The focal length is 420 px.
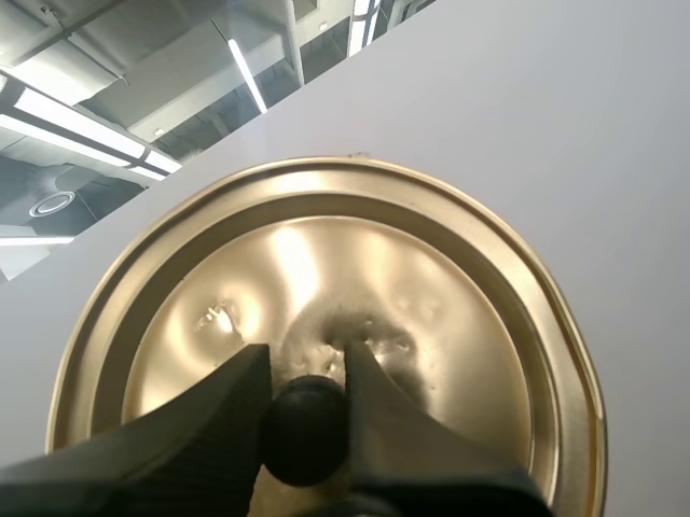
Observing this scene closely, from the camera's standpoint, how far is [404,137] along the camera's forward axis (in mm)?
350

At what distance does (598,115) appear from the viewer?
0.344 metres

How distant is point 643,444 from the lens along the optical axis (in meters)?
0.271

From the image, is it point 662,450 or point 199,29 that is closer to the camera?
point 662,450

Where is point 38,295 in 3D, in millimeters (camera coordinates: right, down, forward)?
(-251, 31, 331)

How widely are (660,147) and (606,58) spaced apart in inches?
3.68

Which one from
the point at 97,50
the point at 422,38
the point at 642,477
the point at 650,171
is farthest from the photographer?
the point at 97,50

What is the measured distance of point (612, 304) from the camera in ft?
0.982

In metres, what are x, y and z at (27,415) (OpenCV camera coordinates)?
(-0.237, 0.115, 0.303)

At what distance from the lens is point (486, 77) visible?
14.38 inches

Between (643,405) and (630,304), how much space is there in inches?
2.72

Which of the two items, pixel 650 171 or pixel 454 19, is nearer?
pixel 650 171

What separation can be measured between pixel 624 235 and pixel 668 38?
0.629 ft

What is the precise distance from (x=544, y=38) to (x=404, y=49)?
0.126 metres

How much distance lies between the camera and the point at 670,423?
0.898 ft

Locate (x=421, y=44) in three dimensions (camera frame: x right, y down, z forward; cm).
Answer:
(6.3, -19.5, 38.2)

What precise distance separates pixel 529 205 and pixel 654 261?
3.82 inches

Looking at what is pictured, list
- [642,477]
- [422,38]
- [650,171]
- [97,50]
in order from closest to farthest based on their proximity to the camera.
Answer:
1. [642,477]
2. [650,171]
3. [422,38]
4. [97,50]

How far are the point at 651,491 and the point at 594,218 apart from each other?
0.613 feet

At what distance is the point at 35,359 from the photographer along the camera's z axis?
1.035 ft

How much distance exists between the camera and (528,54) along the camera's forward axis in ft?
1.211

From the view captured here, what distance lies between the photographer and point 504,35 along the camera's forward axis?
1.243 feet

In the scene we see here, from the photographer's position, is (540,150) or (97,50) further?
(97,50)
